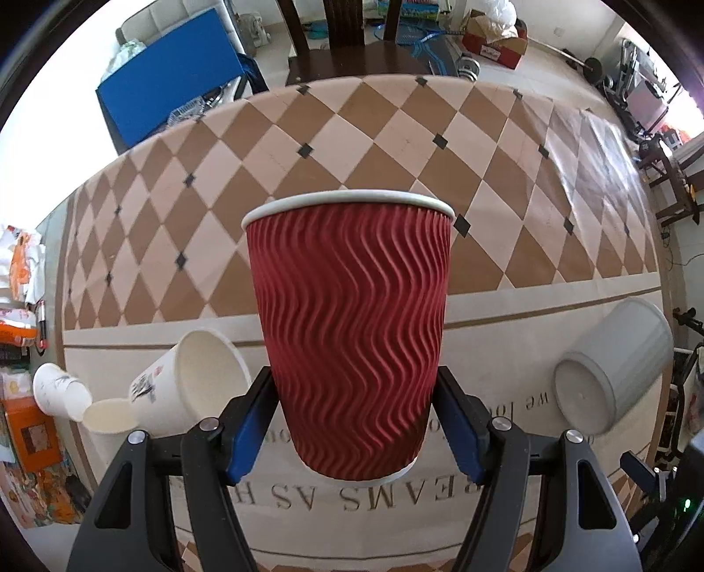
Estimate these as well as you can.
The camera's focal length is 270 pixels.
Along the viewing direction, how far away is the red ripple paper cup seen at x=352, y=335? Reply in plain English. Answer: From where the picture was taken, the red ripple paper cup seen at x=352, y=335 is about 7.9cm away.
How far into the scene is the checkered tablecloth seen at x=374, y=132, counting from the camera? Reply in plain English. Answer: The distance from the camera to the checkered tablecloth seen at x=374, y=132 is 21.2cm.
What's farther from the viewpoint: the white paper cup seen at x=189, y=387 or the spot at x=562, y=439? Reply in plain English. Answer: Of the white paper cup seen at x=189, y=387 and the spot at x=562, y=439, the one farther from the camera is the white paper cup seen at x=189, y=387.
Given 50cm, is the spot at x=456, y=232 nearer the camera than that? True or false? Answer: True
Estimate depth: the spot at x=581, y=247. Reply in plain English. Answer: From the viewpoint of this photo, the spot at x=581, y=247 is 19.3cm away.
